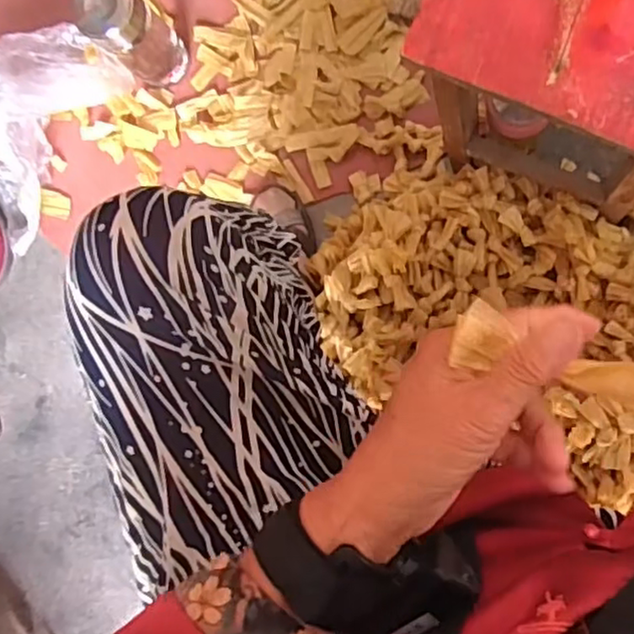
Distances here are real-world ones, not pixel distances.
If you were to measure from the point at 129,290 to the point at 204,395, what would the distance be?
0.069 m

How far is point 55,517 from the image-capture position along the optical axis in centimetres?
90.2

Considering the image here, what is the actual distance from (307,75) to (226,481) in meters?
0.618

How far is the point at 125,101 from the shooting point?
35.20 inches

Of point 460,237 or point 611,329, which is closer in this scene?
point 611,329

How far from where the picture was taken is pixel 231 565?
0.931ft

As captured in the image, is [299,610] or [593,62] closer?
[299,610]

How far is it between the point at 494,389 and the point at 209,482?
180mm

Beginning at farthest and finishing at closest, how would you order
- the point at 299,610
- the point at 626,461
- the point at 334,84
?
the point at 334,84, the point at 626,461, the point at 299,610

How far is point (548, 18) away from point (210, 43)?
62.3 centimetres

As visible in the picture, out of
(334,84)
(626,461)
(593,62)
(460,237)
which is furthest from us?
(334,84)

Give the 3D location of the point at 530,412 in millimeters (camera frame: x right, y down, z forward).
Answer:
(106, 47, 304)

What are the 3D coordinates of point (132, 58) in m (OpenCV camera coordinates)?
(-0.230, -0.329, 0.852)

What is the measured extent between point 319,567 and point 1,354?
79.6cm

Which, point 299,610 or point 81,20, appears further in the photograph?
point 81,20

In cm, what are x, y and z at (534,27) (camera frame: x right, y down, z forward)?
(12.4, -16.6, 35.2)

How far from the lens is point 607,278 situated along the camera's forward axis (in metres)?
0.636

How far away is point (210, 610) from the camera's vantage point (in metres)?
0.272

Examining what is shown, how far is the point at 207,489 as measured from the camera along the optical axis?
0.365m

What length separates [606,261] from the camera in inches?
25.75

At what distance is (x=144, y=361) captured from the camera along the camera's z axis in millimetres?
364

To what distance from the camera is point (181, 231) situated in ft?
1.231

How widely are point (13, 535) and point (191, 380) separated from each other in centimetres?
68.7
